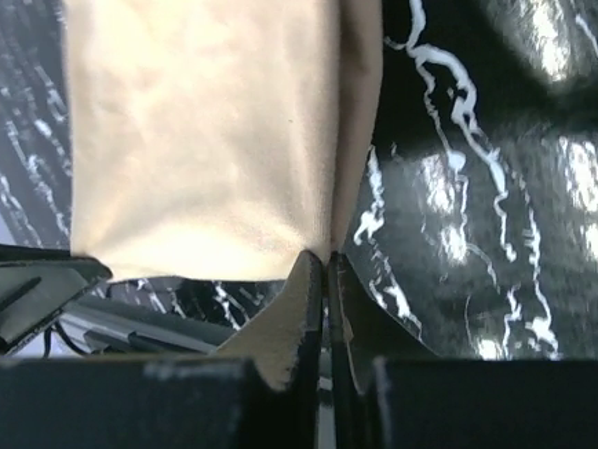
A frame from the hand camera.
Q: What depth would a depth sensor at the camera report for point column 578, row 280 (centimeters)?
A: 17.4 cm.
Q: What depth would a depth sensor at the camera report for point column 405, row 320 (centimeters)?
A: 24.6 cm.
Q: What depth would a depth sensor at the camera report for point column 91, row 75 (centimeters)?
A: 30.5 cm.
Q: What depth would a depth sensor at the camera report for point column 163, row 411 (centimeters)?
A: 3.4 cm.
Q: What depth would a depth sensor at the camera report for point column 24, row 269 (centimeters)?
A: 30.6 cm.
